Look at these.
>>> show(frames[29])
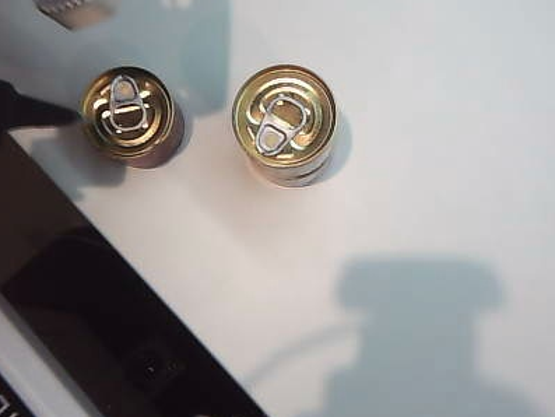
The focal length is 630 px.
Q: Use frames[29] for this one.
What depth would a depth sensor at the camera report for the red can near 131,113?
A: 14.3in
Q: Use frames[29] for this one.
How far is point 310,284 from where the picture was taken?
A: 15.2in
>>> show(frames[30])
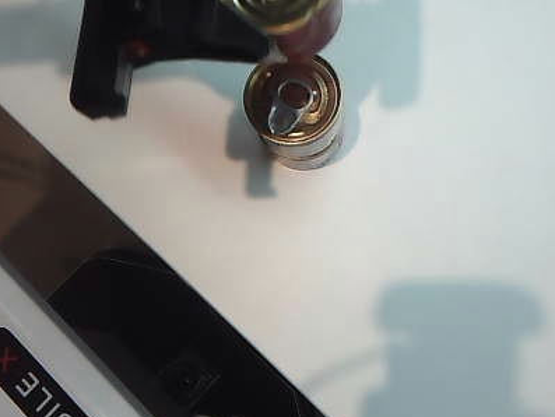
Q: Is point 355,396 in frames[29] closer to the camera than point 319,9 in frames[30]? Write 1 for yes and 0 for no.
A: 0
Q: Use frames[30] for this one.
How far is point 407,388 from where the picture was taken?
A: 15.2in
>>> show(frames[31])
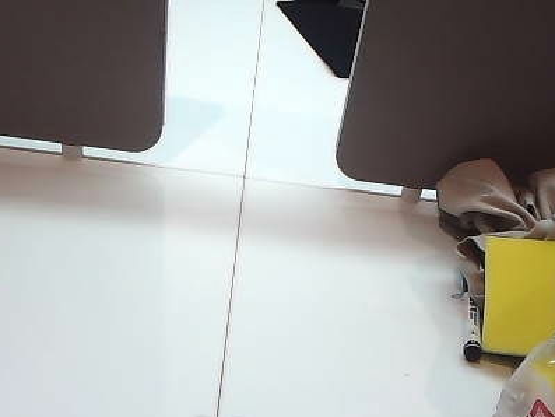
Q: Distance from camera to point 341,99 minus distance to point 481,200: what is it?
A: 13.3in
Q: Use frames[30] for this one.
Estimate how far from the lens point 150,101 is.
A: 16.9in
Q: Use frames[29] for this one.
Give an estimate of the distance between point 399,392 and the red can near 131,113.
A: 8.9in
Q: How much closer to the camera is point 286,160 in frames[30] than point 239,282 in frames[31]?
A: 8.9in
